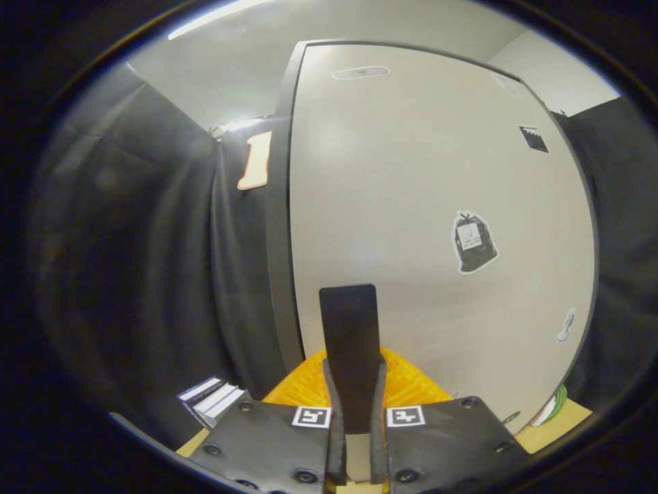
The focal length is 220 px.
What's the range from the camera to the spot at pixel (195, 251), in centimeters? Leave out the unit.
69.1

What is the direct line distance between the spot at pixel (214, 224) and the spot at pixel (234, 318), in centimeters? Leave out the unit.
37.2

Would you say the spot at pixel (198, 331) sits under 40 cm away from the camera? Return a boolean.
false

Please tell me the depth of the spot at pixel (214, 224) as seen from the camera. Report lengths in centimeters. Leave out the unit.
72.9

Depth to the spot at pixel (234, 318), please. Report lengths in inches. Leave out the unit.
25.3

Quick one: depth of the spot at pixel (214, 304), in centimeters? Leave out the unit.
66.7

